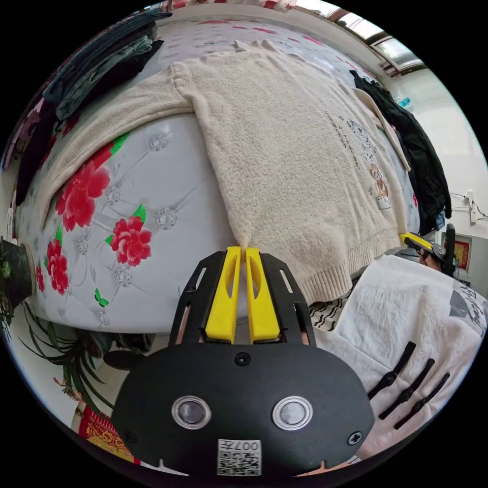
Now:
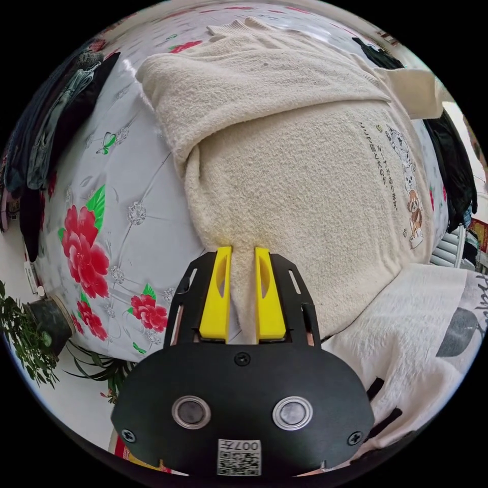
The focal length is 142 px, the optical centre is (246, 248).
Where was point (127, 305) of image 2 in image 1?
[108, 233]
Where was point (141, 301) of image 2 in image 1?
[127, 225]
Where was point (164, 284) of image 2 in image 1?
[159, 204]
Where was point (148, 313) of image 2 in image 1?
[128, 241]
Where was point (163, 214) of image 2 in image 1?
[180, 146]
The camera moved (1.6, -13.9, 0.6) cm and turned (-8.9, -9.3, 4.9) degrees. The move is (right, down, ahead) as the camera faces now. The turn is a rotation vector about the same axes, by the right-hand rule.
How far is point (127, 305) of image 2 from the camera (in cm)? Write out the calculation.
Match in image 1: (108, 233)
Lens distortion: too large to triangulate
Depth: about 19.3 cm
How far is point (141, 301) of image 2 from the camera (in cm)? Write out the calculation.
Match in image 1: (127, 225)
Lens distortion: too large to triangulate
Depth: about 19.1 cm
